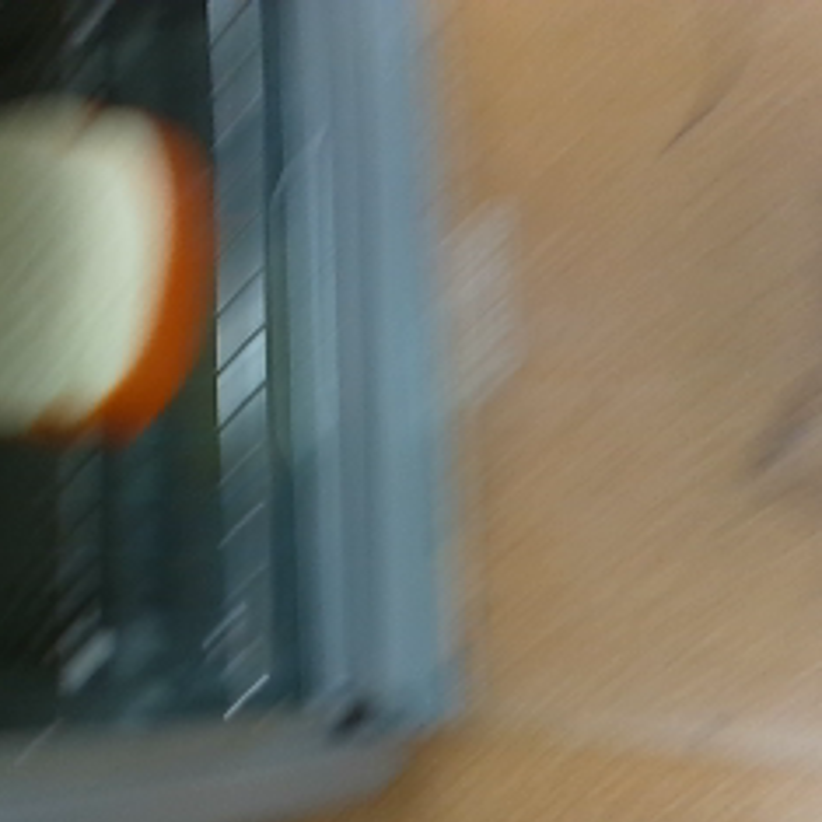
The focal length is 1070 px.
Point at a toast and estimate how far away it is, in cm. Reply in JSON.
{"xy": [71, 264], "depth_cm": 31.8}
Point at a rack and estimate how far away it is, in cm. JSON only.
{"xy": [229, 386], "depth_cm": 32.3}
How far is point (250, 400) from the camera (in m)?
0.326
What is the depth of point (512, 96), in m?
0.421
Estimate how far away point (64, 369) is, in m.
0.315
